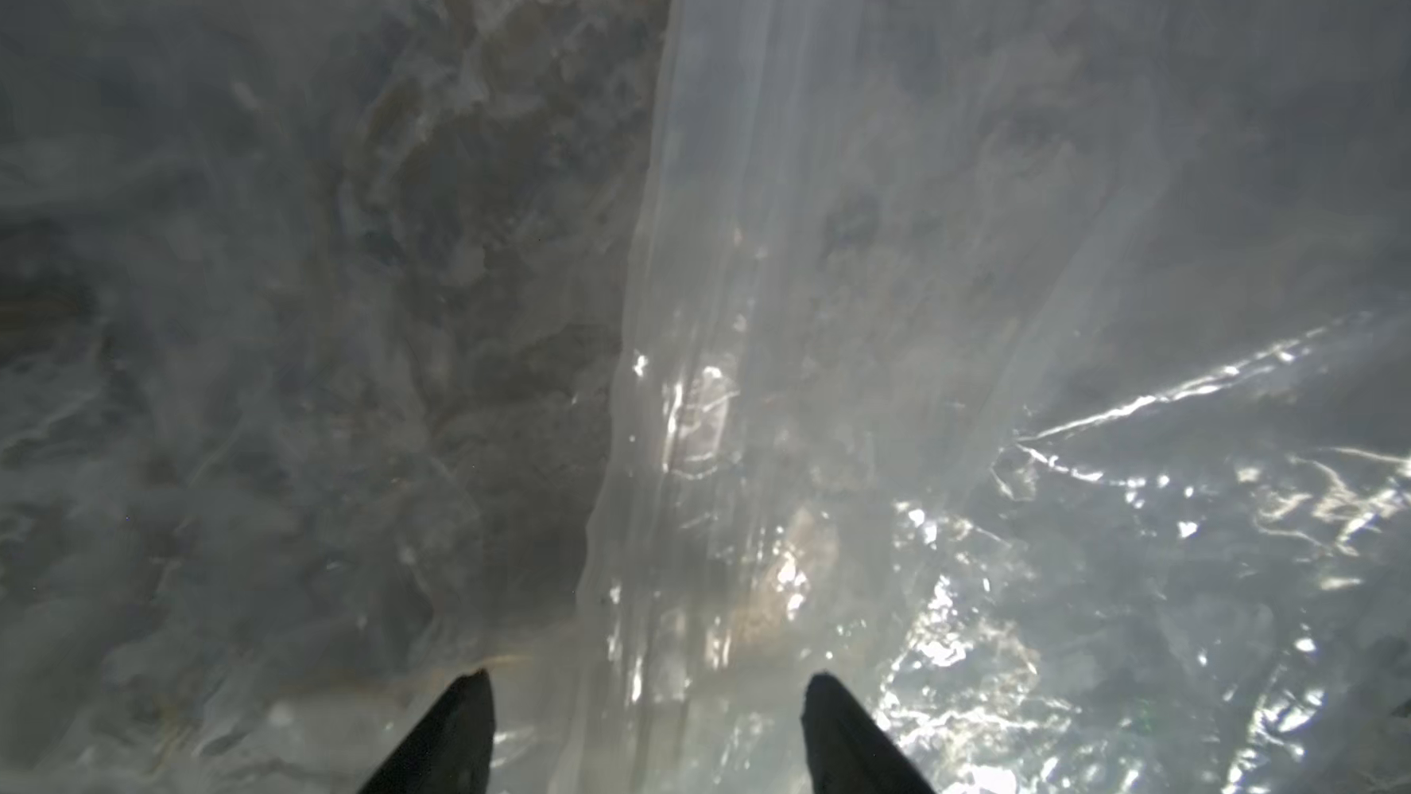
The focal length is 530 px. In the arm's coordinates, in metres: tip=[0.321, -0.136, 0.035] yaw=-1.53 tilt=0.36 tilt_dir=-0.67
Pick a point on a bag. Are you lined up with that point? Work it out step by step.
Bag: pixel (804, 369)
Where the gripper would land: (629, 640)
Offset right in the picture ≈ 0.037 m
Offset up in the picture ≈ 0.055 m
Picture right, in the arm's axes = (cos(yaw), sin(yaw)) = (cos(-1.53), sin(-1.53)) = (0.041, -0.999)
Picture up, in the arm's axes = (-sin(yaw), cos(yaw)) = (0.999, 0.041)
Move = offset right × picture right + offset up × picture up = 0.037 × (0.041, -0.999) + 0.055 × (0.999, 0.041) = (0.056, -0.035) m
Target = tip + move = (0.321, -0.136) + (0.056, -0.035) = (0.377, -0.171) m
Distance to move = √(0.056² + (-0.035)²) = 0.066 m
Lined up (within 0.02 m)? 0.066 ≥ 0.02, so no
